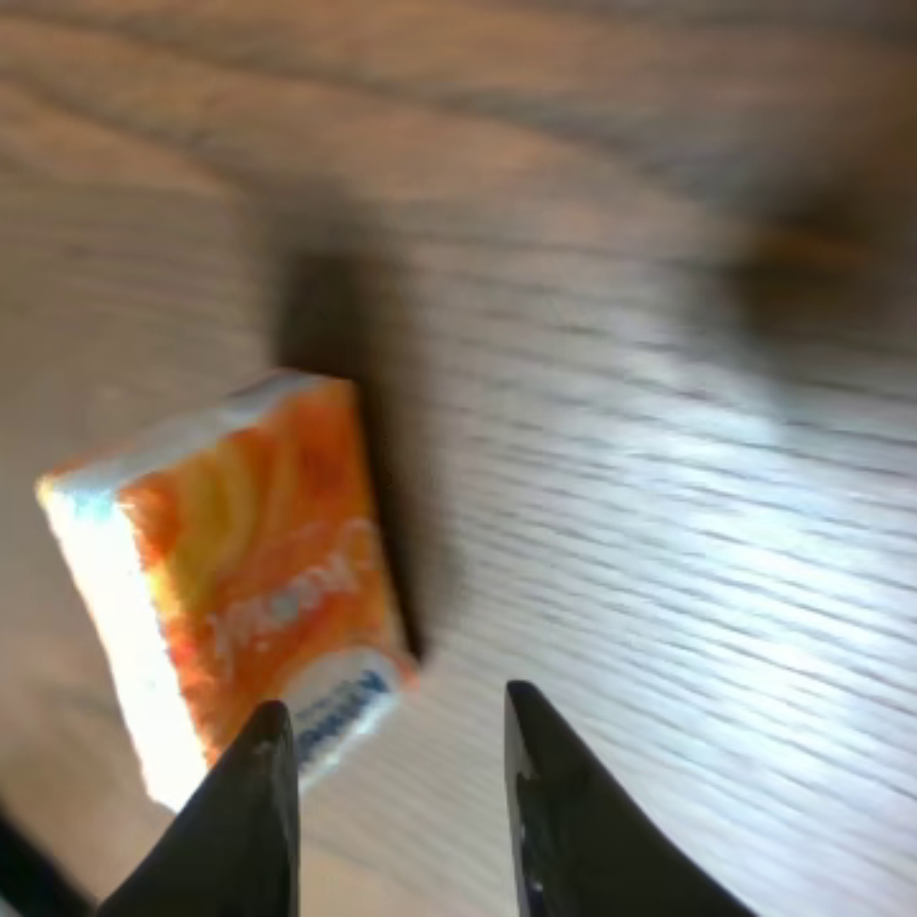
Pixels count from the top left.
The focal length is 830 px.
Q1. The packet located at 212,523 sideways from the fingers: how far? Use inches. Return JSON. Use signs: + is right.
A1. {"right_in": -1.0}

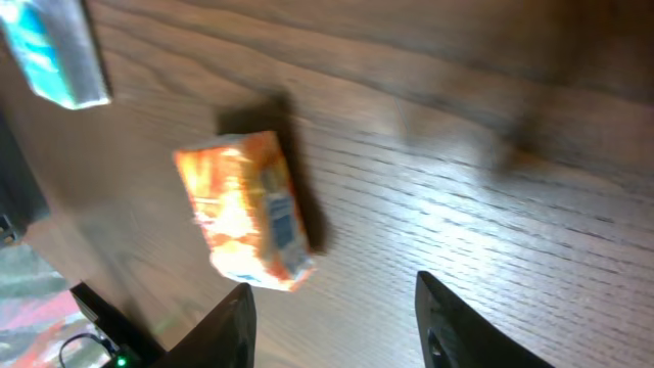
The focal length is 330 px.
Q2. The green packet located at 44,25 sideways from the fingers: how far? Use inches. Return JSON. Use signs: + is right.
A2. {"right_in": -6.1}

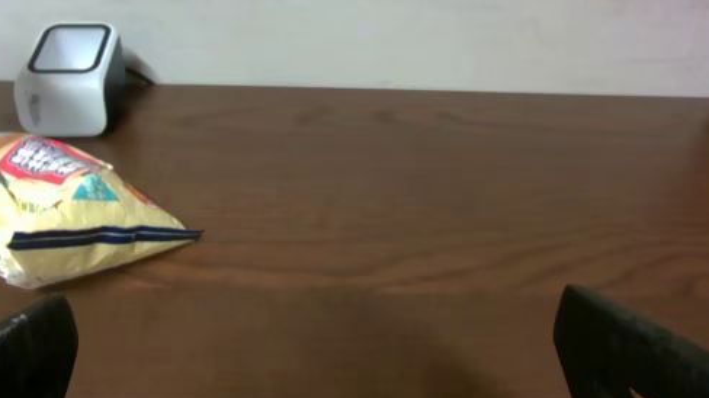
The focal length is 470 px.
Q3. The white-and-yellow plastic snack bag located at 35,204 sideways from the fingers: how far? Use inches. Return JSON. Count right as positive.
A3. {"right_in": -6.9}

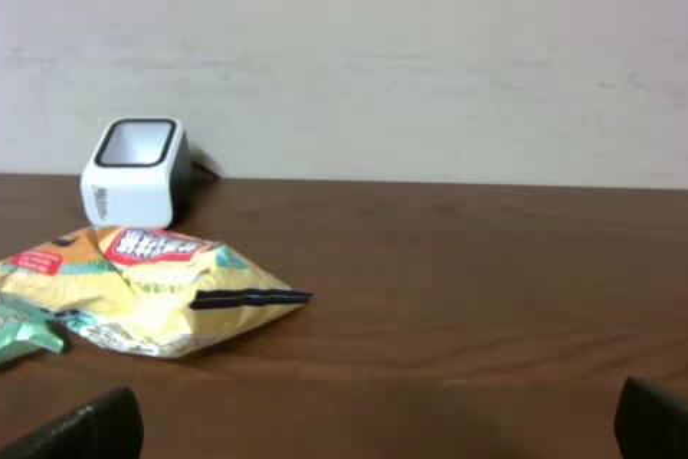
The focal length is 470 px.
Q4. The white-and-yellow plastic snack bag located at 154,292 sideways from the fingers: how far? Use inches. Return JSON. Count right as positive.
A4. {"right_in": -6.0}

